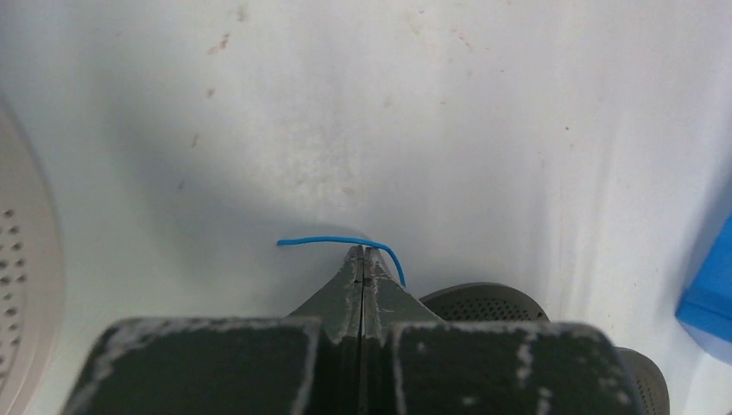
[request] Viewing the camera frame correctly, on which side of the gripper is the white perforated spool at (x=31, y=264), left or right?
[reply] left
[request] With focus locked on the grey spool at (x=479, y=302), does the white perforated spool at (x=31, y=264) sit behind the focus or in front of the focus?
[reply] in front of the focus
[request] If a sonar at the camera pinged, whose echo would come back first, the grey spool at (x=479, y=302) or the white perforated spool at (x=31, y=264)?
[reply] the white perforated spool
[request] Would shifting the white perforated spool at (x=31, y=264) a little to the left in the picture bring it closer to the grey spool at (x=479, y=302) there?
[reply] no
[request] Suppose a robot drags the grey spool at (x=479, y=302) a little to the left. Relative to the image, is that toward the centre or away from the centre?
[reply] toward the centre
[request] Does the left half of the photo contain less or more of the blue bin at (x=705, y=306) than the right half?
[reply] less
